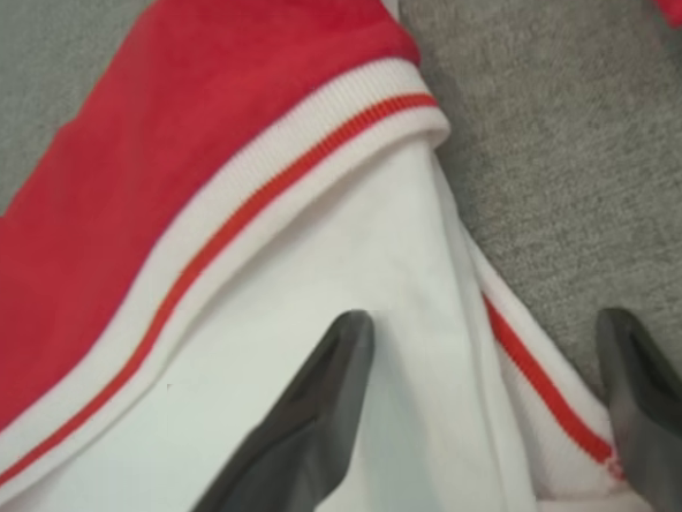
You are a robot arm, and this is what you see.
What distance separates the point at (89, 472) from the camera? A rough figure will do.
about 0.15 m
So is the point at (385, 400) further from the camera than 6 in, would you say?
no
